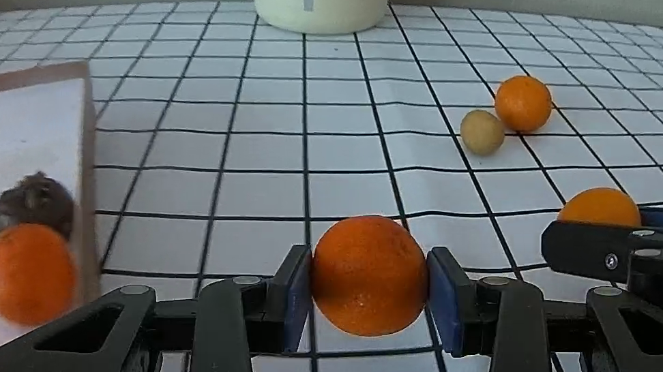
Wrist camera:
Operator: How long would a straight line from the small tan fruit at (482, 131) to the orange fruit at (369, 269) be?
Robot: They're about 7.1 inches apart.
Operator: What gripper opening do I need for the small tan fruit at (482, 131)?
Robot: Around 1.1 inches, I'd say.
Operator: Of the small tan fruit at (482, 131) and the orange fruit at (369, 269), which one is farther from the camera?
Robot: The small tan fruit is deeper.
